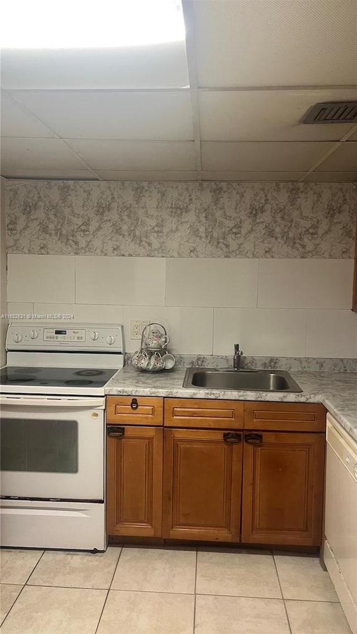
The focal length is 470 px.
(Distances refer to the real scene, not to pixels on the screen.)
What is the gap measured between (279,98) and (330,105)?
7.7 inches

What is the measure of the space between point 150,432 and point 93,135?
57.9 inches

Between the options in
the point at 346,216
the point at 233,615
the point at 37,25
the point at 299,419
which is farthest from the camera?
the point at 346,216

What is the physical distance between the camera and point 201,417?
2.42 m

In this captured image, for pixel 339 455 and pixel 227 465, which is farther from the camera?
pixel 227 465

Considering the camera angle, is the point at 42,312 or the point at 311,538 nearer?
the point at 311,538

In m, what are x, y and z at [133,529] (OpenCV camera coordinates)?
(-0.24, 1.13, 2.48)

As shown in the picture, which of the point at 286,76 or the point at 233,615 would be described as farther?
the point at 233,615

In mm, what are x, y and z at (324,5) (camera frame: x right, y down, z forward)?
(355, -758, 1139)

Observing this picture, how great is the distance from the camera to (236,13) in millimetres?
1157

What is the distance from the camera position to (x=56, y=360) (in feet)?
9.78

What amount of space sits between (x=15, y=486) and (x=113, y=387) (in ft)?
2.45

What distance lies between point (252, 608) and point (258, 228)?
2031mm

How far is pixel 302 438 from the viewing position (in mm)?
2379

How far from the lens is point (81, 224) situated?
2.98m

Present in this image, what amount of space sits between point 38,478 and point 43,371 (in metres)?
0.64

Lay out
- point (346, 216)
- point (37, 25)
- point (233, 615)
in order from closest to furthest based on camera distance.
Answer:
point (37, 25)
point (233, 615)
point (346, 216)

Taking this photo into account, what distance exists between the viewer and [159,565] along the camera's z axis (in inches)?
93.2

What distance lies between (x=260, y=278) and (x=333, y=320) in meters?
0.52

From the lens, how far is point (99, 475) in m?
2.45

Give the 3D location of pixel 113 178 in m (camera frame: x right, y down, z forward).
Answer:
(-0.40, -0.85, 2.88)

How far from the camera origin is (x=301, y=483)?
2.39 metres

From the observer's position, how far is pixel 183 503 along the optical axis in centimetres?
246
